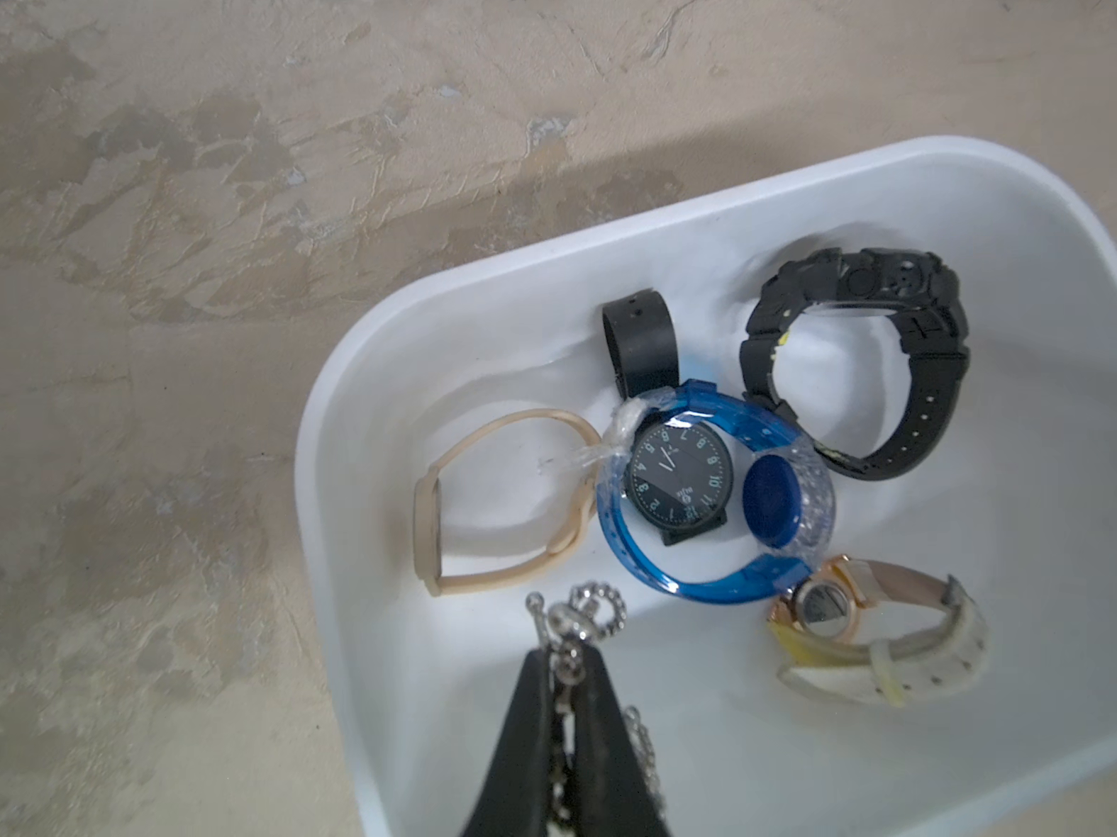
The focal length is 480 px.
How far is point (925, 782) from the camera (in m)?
0.123
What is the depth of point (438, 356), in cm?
15.9
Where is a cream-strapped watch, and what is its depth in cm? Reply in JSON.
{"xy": [930, 664], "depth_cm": 12.5}
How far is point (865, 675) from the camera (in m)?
0.134
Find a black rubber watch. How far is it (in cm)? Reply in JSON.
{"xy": [896, 280], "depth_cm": 15.0}
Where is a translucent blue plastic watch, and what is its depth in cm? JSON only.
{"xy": [788, 484], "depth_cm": 15.9}
